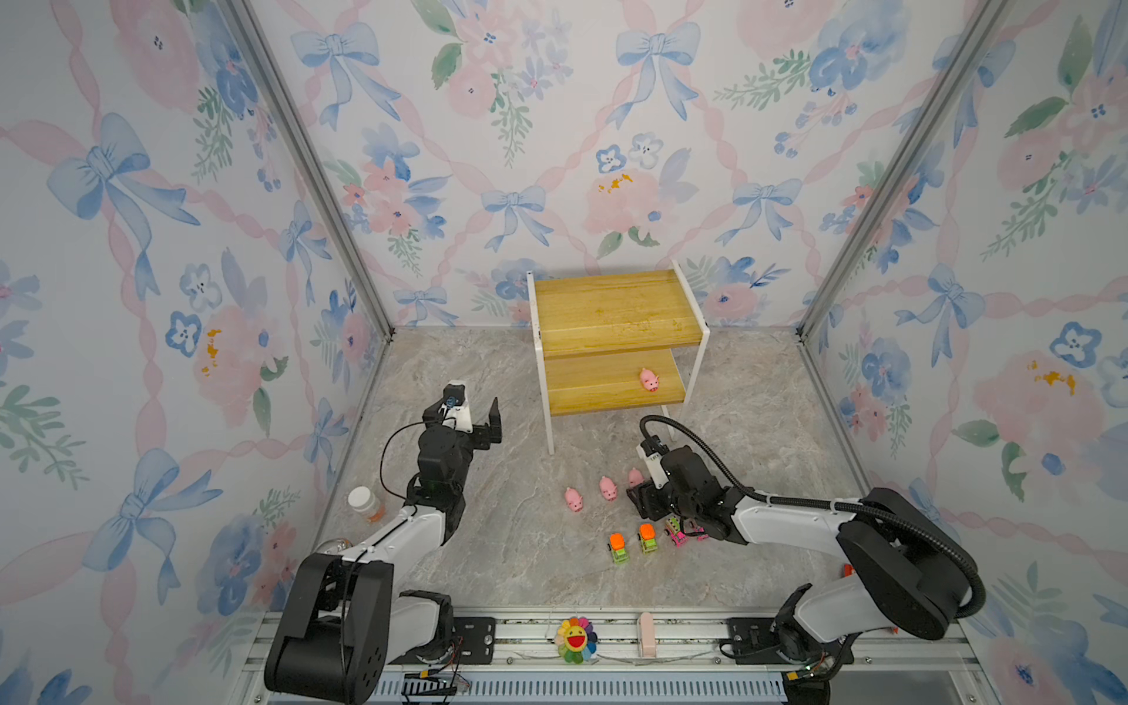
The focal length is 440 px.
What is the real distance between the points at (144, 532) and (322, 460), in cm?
41.4
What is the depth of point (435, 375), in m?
1.128
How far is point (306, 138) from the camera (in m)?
0.855
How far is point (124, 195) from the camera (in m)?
0.516
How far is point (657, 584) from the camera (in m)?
0.820
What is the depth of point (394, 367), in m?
1.152
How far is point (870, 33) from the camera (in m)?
0.737
